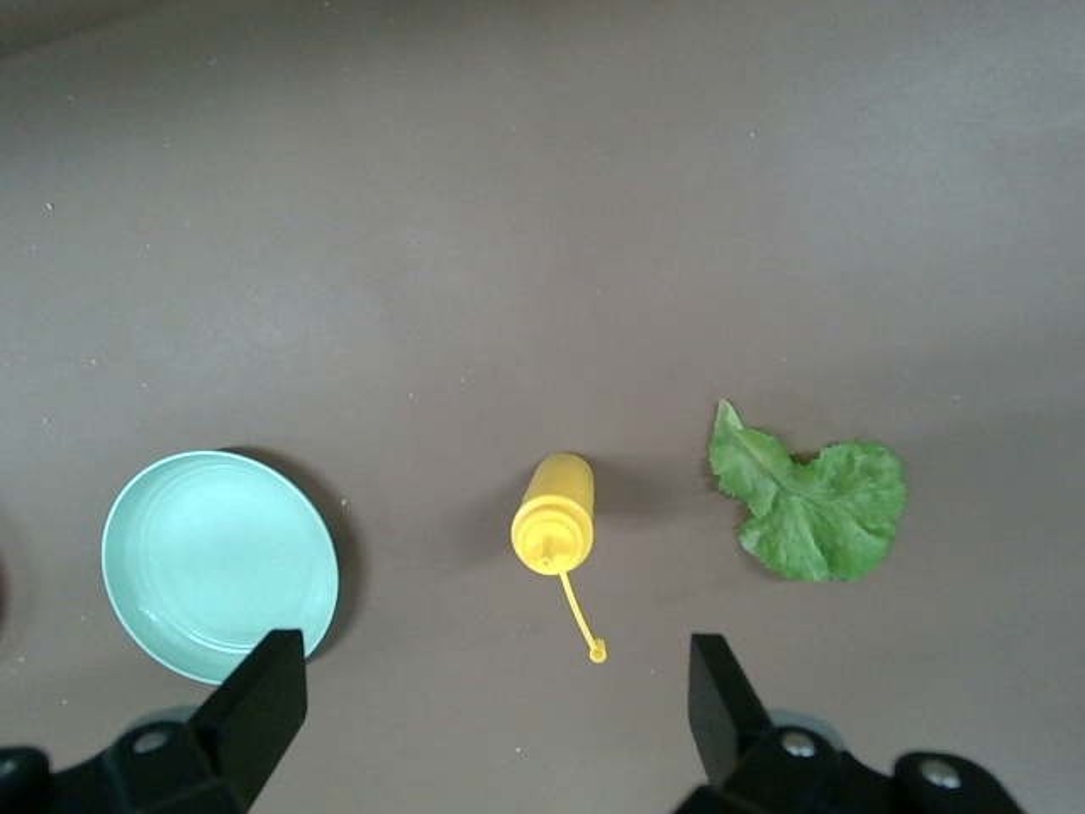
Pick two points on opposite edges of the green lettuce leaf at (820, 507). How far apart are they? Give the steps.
Physical size ≈ 14.2 cm
Endpoints: (715, 478), (895, 528)
Size in the image = sqrt((895 - 715)^2 + (528 - 478)^2) = 187 px
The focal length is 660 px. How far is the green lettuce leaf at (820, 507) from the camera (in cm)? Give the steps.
Depth = focal length * physical size / size in the image = 660 * 14.2 / 187 = 50.1 cm
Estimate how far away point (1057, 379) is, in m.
0.48
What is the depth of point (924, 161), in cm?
46.2
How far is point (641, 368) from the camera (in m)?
0.50
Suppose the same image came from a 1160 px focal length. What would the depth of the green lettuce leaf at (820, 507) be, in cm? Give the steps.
Depth = focal length * physical size / size in the image = 1160 * 14.2 / 187 = 88.1 cm
